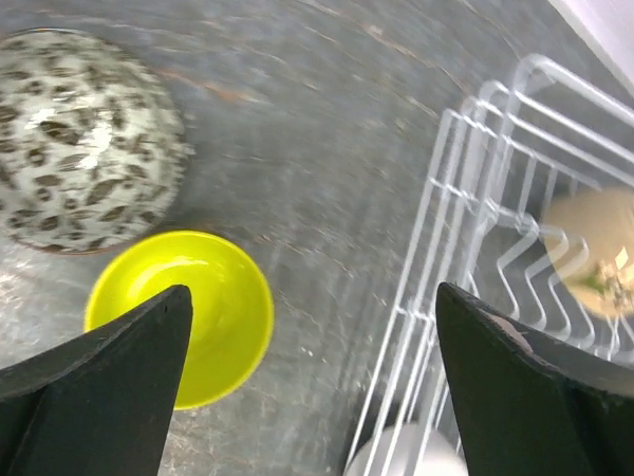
Depth-wise, which is further back, the beige bowl located at (613, 253) or the surface at (106, 37)?
Answer: The beige bowl located at (613, 253).
Depth-wise, which is further back, the surface at (626, 61) or the green bowl located at (222, 317)?
Answer: The surface at (626, 61).
Depth-wise, which is further back, the surface at (471, 316) or the surface at (106, 279)?
Answer: The surface at (106, 279).
